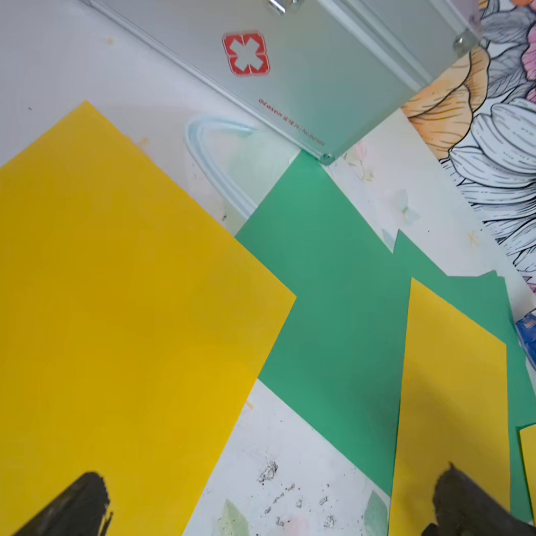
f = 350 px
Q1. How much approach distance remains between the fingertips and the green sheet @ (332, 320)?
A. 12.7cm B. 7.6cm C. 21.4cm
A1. C

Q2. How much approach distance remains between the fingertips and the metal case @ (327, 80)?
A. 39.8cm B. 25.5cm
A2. B

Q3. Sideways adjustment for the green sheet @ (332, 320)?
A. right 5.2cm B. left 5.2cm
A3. A

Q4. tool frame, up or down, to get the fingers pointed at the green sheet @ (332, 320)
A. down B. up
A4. A

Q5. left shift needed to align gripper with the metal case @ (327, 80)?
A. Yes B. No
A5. B

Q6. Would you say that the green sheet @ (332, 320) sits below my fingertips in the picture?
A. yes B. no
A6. B

